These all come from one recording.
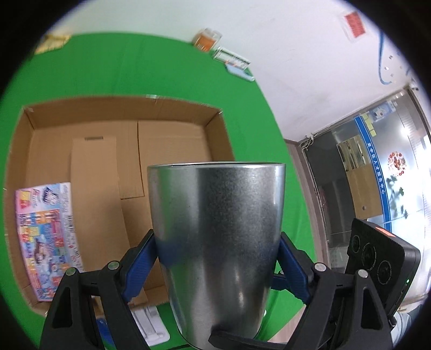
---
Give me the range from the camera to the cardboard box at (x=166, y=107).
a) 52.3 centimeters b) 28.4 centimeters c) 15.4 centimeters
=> b) 28.4 centimeters
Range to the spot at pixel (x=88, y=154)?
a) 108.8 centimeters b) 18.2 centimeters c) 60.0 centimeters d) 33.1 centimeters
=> b) 18.2 centimeters
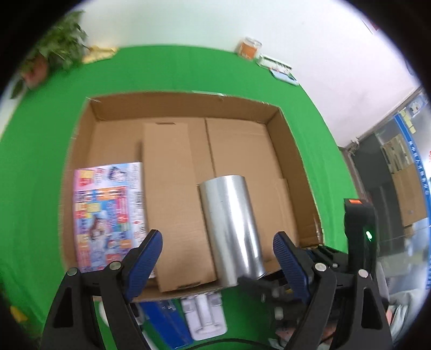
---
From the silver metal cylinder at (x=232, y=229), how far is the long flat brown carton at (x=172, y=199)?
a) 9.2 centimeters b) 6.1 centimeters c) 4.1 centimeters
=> a) 9.2 centimeters
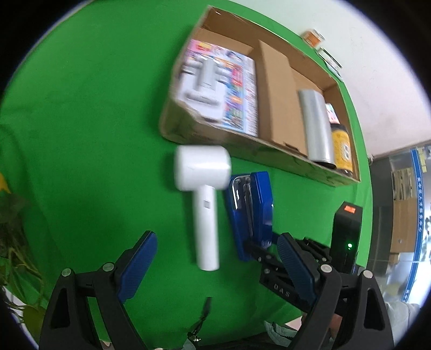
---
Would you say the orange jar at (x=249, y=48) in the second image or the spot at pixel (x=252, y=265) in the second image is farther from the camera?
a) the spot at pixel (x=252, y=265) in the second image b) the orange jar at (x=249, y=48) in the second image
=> b) the orange jar at (x=249, y=48) in the second image
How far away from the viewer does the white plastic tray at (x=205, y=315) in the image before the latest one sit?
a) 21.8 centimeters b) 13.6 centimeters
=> a) 21.8 centimeters
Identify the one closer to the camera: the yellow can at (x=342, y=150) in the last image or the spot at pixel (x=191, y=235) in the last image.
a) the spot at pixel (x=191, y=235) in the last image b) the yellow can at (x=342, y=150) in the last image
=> a) the spot at pixel (x=191, y=235) in the last image
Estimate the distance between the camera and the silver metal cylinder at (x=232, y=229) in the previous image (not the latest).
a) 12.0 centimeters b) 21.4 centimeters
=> b) 21.4 centimeters
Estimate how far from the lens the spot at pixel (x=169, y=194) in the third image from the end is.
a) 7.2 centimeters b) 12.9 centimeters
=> a) 7.2 centimeters
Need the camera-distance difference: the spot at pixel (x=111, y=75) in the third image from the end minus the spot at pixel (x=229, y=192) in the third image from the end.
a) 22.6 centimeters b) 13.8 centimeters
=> a) 22.6 centimeters
